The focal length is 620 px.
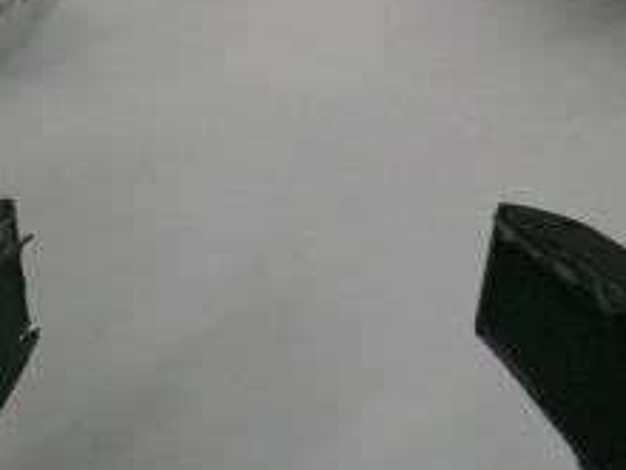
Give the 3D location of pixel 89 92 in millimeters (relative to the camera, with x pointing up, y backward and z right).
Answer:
(46, -193, -72)

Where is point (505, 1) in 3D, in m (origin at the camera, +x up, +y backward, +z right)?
(0.109, -0.309, 0.088)

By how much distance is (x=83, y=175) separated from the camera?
17.4cm

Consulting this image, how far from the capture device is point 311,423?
0.502 ft

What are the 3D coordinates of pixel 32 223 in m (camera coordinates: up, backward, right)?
(0.003, -0.158, -0.076)

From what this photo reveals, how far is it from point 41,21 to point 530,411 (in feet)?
0.650

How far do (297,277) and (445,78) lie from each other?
12.3 centimetres

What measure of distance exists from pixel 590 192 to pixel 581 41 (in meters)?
0.099

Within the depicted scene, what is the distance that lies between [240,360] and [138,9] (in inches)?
5.61

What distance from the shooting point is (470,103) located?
25.3 cm

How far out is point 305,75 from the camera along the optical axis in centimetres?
23.2

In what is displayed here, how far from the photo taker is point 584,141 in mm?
261

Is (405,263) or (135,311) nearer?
(135,311)

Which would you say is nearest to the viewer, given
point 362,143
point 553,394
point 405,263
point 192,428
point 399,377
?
point 553,394

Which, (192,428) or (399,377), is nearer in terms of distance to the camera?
(192,428)

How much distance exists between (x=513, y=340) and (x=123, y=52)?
0.166 meters

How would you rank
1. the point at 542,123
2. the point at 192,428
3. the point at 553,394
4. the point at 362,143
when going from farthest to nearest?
1. the point at 542,123
2. the point at 362,143
3. the point at 192,428
4. the point at 553,394

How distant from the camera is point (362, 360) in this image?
169mm

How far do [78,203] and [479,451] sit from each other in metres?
0.126

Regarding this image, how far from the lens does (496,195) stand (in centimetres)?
22.6

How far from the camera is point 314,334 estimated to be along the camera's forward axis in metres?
0.168

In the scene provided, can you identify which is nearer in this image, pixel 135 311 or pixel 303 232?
pixel 135 311

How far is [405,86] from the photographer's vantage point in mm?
247
